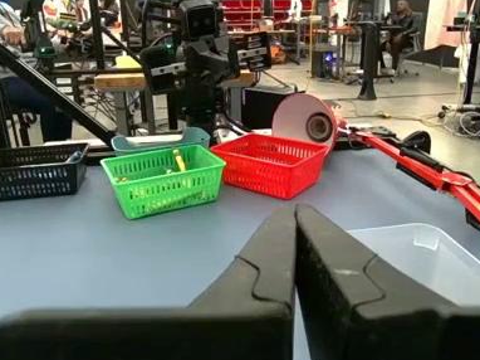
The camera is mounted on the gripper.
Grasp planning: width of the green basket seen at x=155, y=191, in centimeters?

Maybe 13.8 cm.

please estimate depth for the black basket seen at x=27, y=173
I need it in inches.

Looks like 22.9 in.

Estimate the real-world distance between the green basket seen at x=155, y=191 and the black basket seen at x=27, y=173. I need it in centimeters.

20.7 cm

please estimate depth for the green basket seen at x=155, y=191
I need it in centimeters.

About 52.2 cm from the camera.

